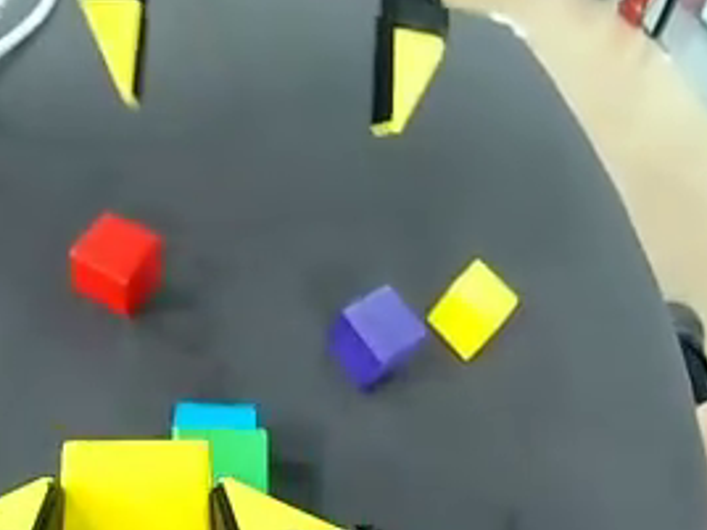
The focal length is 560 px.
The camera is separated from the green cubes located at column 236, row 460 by 15.9 centimetres.
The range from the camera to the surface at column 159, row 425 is 21.4 centimetres.
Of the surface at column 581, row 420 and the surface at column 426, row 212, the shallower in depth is the surface at column 581, row 420.
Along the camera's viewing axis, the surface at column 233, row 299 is 26.4 centimetres out.
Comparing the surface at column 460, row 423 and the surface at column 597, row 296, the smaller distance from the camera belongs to the surface at column 460, row 423.
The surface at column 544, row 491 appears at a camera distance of 25.5 centimetres.
